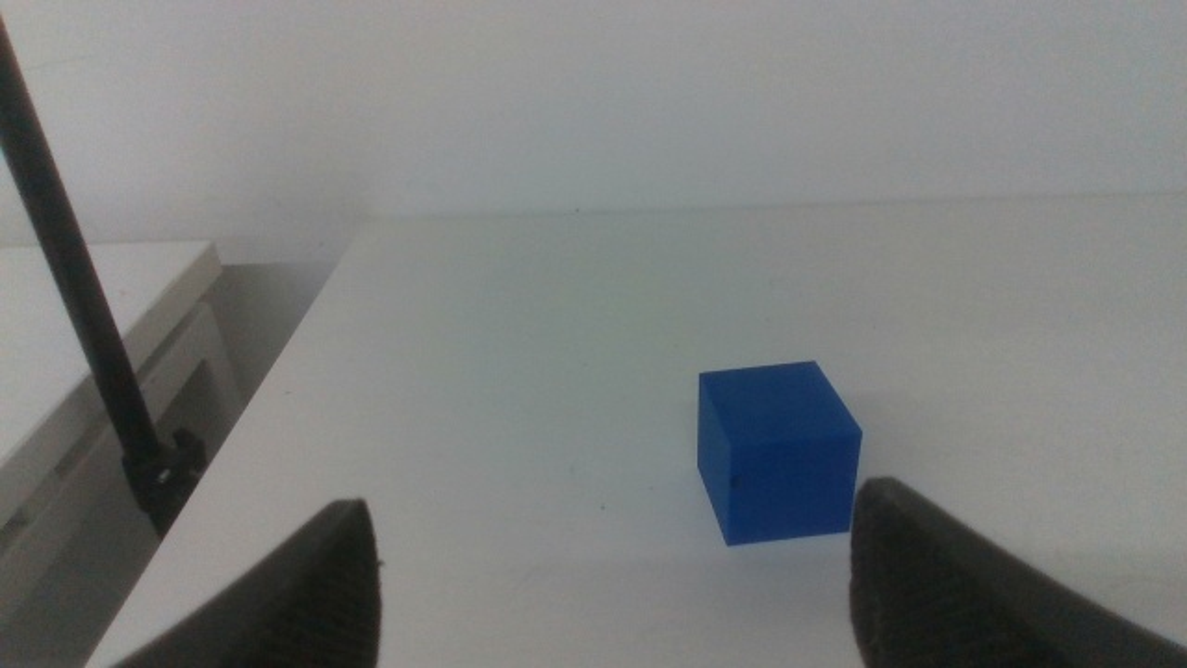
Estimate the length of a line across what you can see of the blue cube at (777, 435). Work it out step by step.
Actual size ~ 6.9 cm
Endpoints: (770, 367), (789, 538)
Size in the image = sqrt((789 - 770)**2 + (538 - 367)**2) = 172 px
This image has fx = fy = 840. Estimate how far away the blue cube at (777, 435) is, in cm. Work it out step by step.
Distance from the camera = focal length * actual size / size in the image = 840 * 6.9 / 172 = 33.7 cm
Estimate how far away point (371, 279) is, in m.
0.568
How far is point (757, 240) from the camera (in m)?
0.586
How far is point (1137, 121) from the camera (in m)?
0.596
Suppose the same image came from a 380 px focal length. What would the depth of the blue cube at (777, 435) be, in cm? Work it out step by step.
Distance from the camera = focal length * actual size / size in the image = 380 * 6.9 / 172 = 15.2 cm
